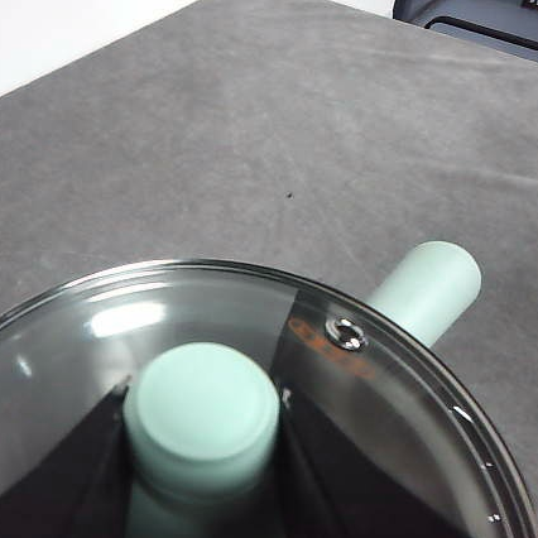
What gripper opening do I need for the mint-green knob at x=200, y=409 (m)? 0.027 meters
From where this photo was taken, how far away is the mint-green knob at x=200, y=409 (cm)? 10.2 centimeters
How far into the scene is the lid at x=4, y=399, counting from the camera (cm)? 15.6 centimeters
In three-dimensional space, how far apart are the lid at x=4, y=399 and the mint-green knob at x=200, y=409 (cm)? 7.7 centimeters
